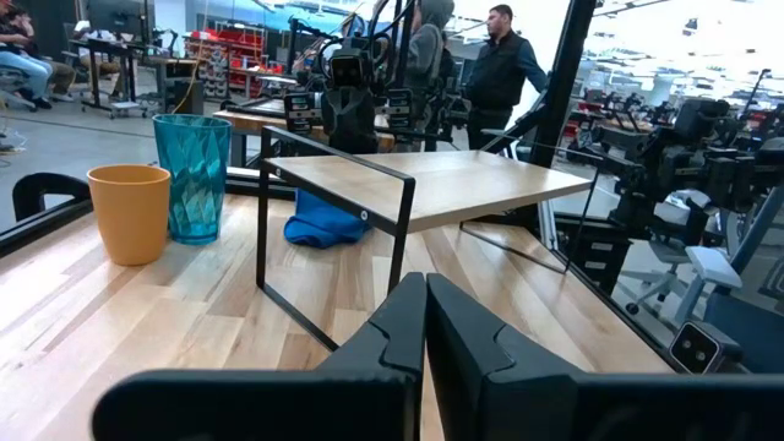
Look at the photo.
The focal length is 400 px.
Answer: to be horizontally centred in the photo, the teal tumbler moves right.
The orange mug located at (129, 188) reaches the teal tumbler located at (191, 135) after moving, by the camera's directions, 32 mm right, 69 mm up and 65 mm forward.
